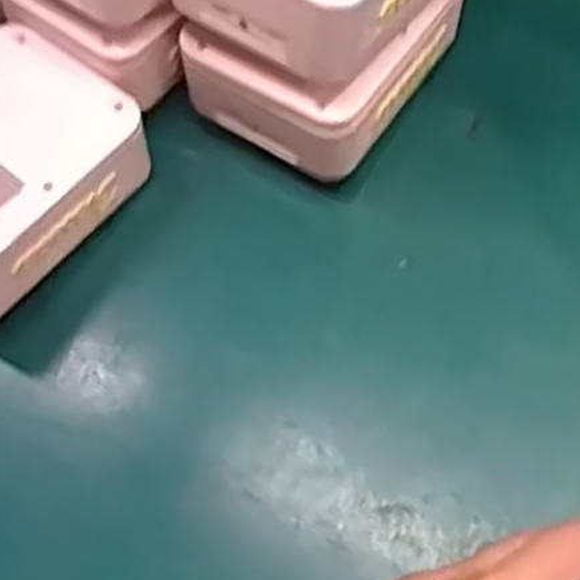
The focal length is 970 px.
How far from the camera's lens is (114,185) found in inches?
18.27

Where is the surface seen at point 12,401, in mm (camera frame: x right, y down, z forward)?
(-131, 52, 466)

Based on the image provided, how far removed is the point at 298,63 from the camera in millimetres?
393

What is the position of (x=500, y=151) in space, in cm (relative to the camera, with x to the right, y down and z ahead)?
(10.5, -6.9, 47.5)

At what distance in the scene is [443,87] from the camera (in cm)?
48.5

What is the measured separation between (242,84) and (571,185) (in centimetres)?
16.8

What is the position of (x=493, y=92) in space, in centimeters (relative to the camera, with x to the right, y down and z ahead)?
(10.4, -10.0, 48.2)

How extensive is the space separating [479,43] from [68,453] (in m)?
0.29

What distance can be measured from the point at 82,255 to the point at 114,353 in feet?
0.17

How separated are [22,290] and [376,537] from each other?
0.19 metres

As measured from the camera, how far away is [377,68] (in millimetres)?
431

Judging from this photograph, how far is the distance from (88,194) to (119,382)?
8.9cm

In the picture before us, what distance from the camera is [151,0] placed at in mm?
433

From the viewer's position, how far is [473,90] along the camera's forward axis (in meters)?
0.48

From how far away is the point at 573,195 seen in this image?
0.47 metres

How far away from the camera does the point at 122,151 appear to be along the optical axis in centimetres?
45.8

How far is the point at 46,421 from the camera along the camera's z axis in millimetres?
463
